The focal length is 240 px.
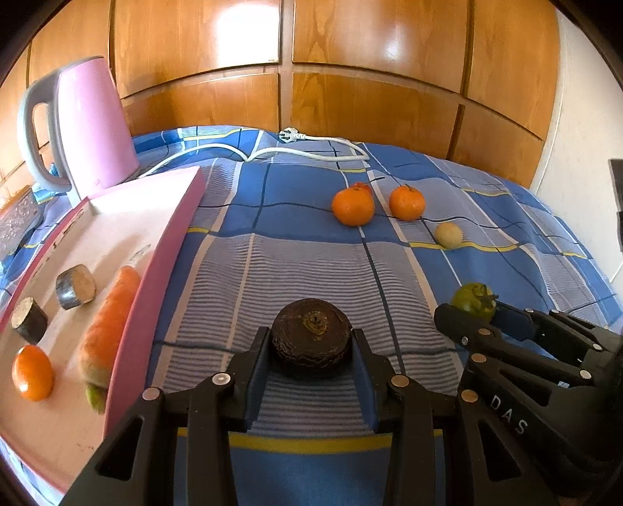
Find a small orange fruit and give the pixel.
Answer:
[32,373]

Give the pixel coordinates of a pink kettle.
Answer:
[90, 125]

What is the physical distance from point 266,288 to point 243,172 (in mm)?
175

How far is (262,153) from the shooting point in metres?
0.28

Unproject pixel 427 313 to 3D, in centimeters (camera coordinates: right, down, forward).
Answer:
(8.0, 2.9, 14.6)

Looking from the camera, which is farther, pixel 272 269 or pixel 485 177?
pixel 485 177

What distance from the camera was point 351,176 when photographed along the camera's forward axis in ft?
0.95

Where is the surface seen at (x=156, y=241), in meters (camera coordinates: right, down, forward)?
(-0.135, -0.026, 0.180)

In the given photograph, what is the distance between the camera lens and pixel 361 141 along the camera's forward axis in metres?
0.43

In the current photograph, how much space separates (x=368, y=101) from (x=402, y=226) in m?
0.32

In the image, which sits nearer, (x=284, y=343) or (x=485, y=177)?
(x=284, y=343)

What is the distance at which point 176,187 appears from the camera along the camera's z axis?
0.23 metres

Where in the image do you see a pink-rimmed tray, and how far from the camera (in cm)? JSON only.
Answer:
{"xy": [156, 253], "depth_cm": 12.6}

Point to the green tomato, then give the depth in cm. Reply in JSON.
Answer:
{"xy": [473, 302], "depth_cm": 12.1}

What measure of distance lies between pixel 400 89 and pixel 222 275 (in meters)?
0.48

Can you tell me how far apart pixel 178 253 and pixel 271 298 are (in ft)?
0.28

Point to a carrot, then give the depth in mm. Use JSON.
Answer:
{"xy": [111, 321], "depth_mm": 92}

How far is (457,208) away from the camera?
0.860 feet

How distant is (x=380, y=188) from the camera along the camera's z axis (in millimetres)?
279

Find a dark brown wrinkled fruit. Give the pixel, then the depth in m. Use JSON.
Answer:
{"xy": [310, 338], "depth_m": 0.106}

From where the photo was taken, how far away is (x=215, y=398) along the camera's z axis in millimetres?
65

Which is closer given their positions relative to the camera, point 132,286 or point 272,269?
point 132,286

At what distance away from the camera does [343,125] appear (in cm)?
41.0
